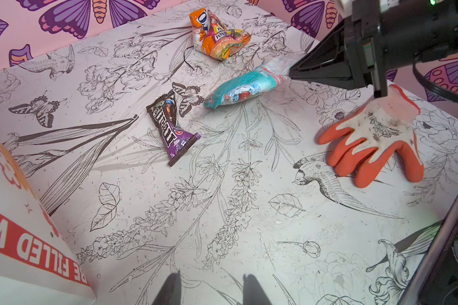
Input: What is the up/down distance the TCP must travel in the tool frame to align with the teal packet @ <244, 87>? No need to be exact.
Output: up 0.04 metres
Input: Determine if the teal packet @ <244, 87> is positioned left of the end effector. (Y/N)
Output: N
Input: How far should the end effector advance along its axis to be level with the teal packet @ <244, 87>? No need to be exact.
Output: 0.27 metres
